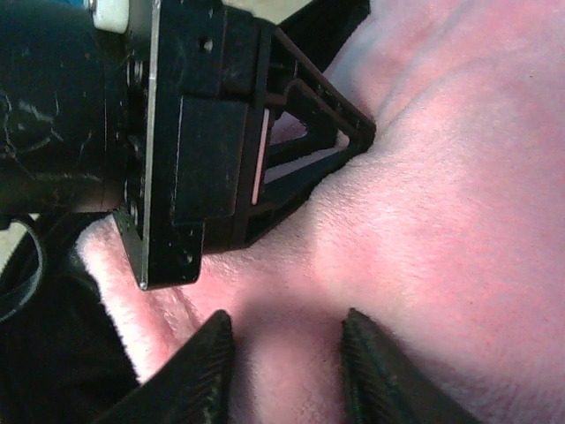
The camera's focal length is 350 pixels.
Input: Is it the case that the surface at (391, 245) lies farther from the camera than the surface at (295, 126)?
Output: No.
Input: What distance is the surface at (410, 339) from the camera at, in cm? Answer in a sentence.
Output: The z-distance from the camera to the surface at (410, 339) is 8.4 cm.
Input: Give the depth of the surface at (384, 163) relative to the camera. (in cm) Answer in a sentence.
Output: The camera is separated from the surface at (384, 163) by 11.3 cm.
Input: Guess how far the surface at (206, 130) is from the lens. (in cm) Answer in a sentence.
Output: The distance from the camera to the surface at (206, 130) comes out to 7.5 cm.
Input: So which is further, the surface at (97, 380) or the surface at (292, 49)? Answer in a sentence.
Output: Of the surface at (97, 380) and the surface at (292, 49), the more distant from the viewpoint is the surface at (97, 380).
